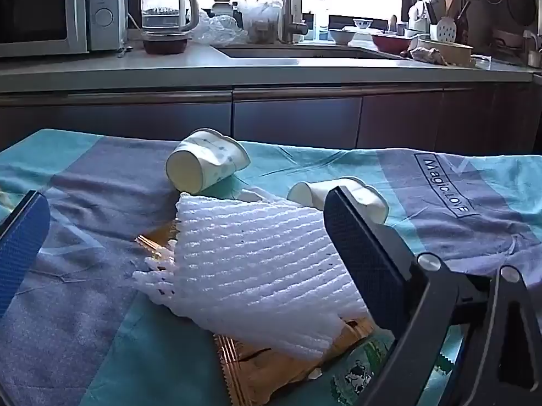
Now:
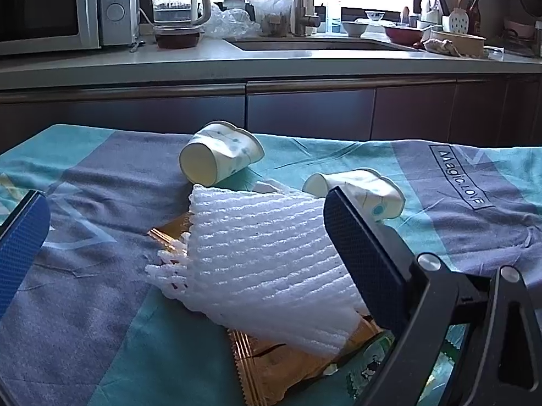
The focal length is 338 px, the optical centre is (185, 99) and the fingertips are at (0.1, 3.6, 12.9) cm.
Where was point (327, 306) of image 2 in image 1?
[311, 312]
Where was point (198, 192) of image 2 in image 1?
[185, 200]
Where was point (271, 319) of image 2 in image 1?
[256, 324]
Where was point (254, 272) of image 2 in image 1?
[239, 279]
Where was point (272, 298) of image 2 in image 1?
[257, 303]
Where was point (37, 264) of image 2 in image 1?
[26, 269]
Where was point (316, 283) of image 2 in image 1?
[300, 290]
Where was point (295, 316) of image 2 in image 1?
[279, 321]
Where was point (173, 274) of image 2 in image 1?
[160, 281]
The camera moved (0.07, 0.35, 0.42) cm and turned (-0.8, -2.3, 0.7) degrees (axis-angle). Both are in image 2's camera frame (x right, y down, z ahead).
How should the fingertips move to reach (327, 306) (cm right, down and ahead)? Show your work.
Same point in image 1: (311, 312)
Lens distortion: too large to triangulate
Estimated depth: about 13.2 cm
Right of the camera: about 7.0 cm
Down from the camera: about 10.2 cm
From the fingertips = (right, down, depth) - fingertips = (7.0, 10.2, 13.2) - (0.1, 3.6, 12.9) = (6.9, 6.6, 0.3) cm
Between the fingers? no
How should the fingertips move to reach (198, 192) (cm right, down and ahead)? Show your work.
Same point in image 1: (185, 200)
Lens distortion: small
Without the rotation = (185, 200) rotated by (0.8, 2.3, -0.7) degrees = (200, 195)
Shift in y = 195 - 192 = 3 px, too small to triangulate
Estimated depth: about 18.4 cm
Right of the camera = (x - centre x) * depth / focal length = (198 - 185) * 18.4 / 338 = 0.7 cm
Down from the camera = (y - centre y) * depth / focal length = (192 - 99) * 18.4 / 338 = 5.1 cm
From the fingertips = (right, down, depth) - fingertips = (0.7, 5.1, 18.4) - (0.1, 3.6, 12.9) = (0.6, 1.5, 5.5) cm
Between the fingers? no
